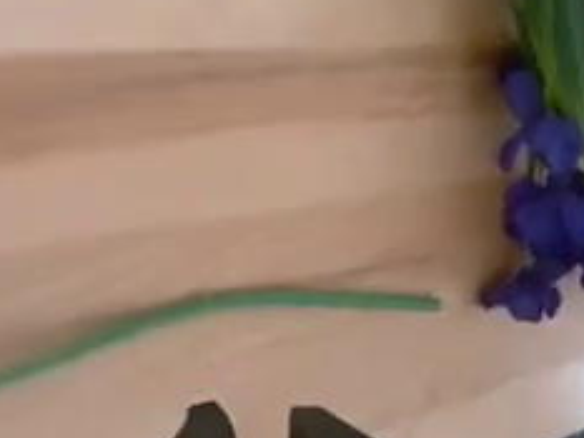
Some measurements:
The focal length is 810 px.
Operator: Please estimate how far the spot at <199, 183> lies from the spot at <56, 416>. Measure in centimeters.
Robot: I'd say 7.6 centimeters.
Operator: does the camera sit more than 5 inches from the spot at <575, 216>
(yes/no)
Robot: yes
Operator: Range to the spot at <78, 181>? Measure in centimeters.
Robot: The spot at <78, 181> sits about 20.2 centimeters away.
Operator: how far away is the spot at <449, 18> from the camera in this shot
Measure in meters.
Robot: Estimated at 0.274 meters.
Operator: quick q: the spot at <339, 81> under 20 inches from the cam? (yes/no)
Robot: yes
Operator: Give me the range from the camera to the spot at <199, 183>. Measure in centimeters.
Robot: Somewhere near 22.6 centimeters.
